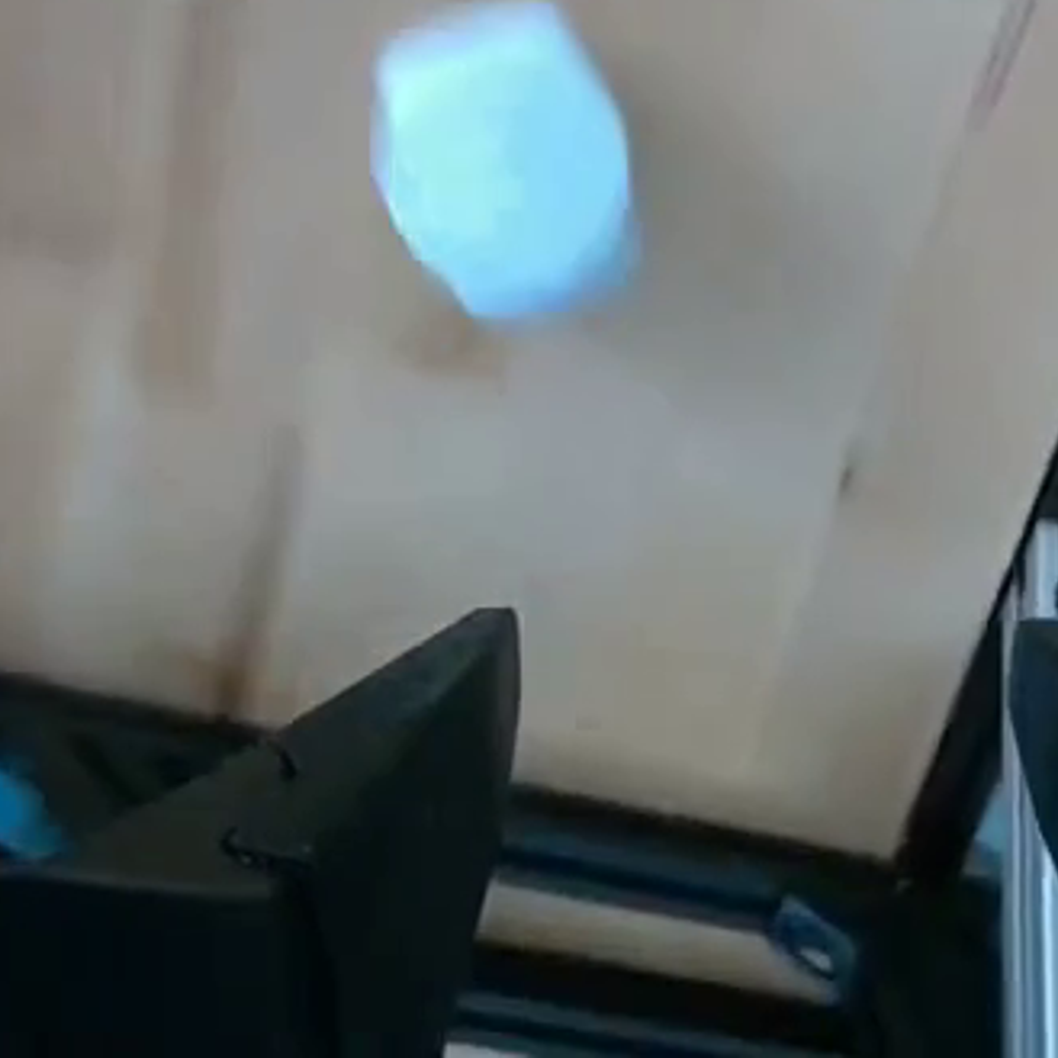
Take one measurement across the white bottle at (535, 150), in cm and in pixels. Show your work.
Real size ≈ 3.9 cm
Endpoints: (387, 200), (622, 122)
Size in the image = sqrt((622 - 387)^2 + (200 - 122)^2) = 248 px
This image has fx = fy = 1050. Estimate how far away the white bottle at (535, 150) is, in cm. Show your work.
Distance = focal length * real size / size in the image = 1050 * 3.9 / 248 = 16.5 cm
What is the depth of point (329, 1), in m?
0.228
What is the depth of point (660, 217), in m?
0.247
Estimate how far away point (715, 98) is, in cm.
24.0
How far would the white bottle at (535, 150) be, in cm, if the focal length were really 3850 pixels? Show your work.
Distance = focal length * real size / size in the image = 3850 * 3.9 / 248 = 60.5 cm
